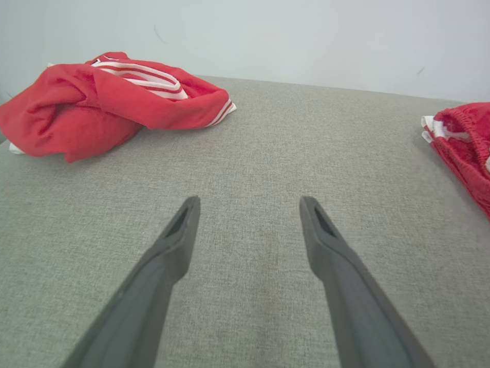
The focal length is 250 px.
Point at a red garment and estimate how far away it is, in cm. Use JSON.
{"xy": [79, 112], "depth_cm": 19.7}
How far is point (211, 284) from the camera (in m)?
0.154
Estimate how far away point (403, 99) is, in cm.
35.9
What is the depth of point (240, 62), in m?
0.526
